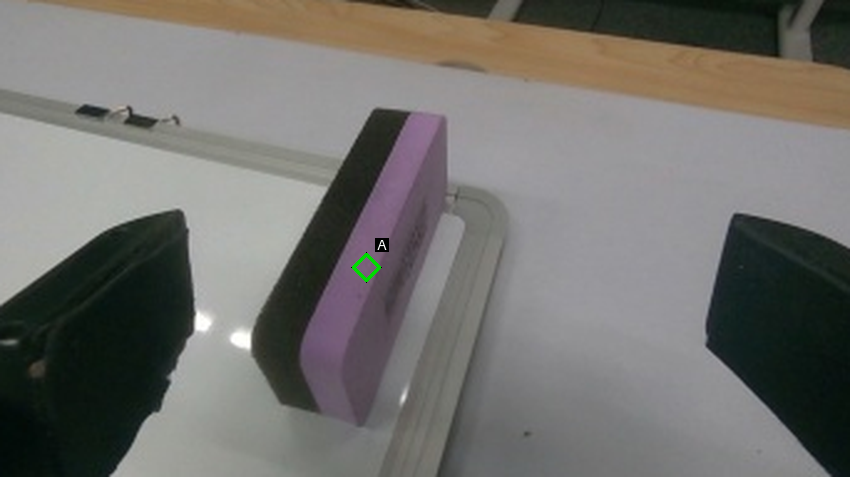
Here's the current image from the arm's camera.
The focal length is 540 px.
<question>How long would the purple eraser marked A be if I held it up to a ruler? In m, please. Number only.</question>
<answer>0.111</answer>
